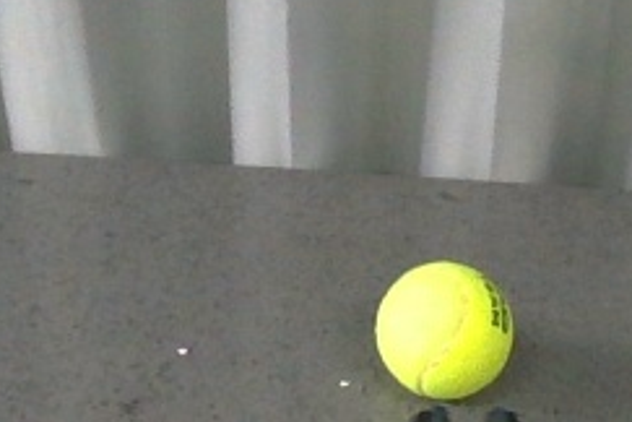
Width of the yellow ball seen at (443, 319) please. Roughly 6.6 cm
